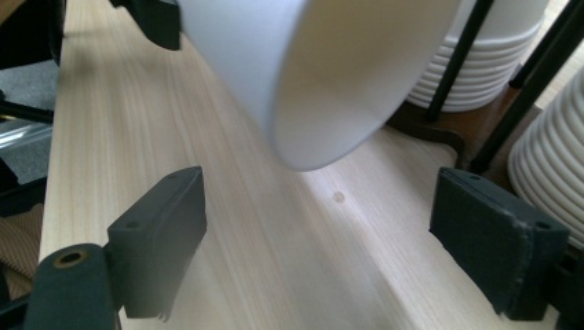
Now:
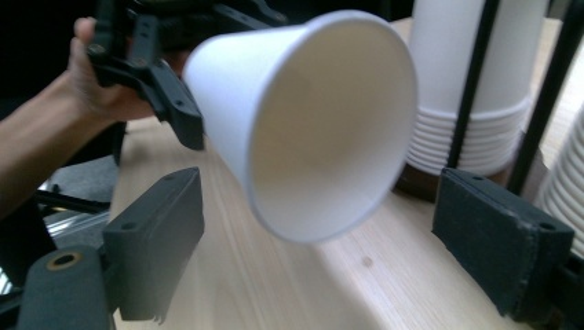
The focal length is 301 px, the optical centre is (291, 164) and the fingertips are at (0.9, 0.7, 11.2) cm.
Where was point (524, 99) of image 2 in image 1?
[535, 26]
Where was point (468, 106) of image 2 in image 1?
[475, 31]
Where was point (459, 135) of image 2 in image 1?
[455, 65]
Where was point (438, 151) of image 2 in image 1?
[432, 82]
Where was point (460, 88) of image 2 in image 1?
[470, 9]
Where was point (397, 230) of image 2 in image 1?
[372, 164]
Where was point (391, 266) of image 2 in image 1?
[363, 201]
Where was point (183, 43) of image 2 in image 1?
out of view
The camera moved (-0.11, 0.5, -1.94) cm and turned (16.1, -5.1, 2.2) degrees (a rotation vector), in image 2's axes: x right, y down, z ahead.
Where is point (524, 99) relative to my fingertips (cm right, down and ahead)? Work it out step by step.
Match in image 1: (535, 26)
Lens distortion: small
With the camera's turn undone = (535, 26) rotated by (-16.1, 5.1, -2.2) degrees = (554, 103)
Parallax in x = 554 - 524 = 30 px
Pixels from centre = 554 - 291 = 263 px
Depth = (focal length * move right - pixels from centre * move ahead) / parallax = (301 * (-0.11) - 263 * (-1.94)) / 30 = (-33.11 - (-510.22)) / 30 = 477.11 / 30 = 15.9 cm
Right of the camera: about 12.5 cm
Down from the camera: about -3.5 cm
Offset = (right, down, depth) - fingertips = (12.5, -3.5, 15.9) - (0.9, 0.7, 11.2) = (11.6, -4.2, 4.7) cm
Would the fingertips close on that exact spot? no
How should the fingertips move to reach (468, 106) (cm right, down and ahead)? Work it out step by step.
Match in image 1: (475, 31)
Lens distortion: small
With the camera's turn undone = (475, 31) rotated by (-16.1, 5.1, -2.2) degrees = (493, 111)
Parallax in x = 493 - 468 = 25 px
Pixels from centre = 493 - 291 = 202 px
Depth = (focal length * move right - pixels from centre * move ahead) / parallax = (301 * (-0.11) - 202 * (-1.94)) / 25 = (-33.11 - (-391.88)) / 25 = 358.77 / 25 = 14.4 cm
Right of the camera = (x - centre x) * depth / focal length = (468 - 291) * 14.4 / 301 = 8.5 cm
Down from the camera = (y - centre y) * depth / focal length = (106 - 164) * 14.4 / 301 = -2.8 cm
Offset = (right, down, depth) - fingertips = (8.5, -2.8, 14.4) - (0.9, 0.7, 11.2) = (7.6, -3.5, 3.2) cm
Would the fingertips close on that exact spot? no
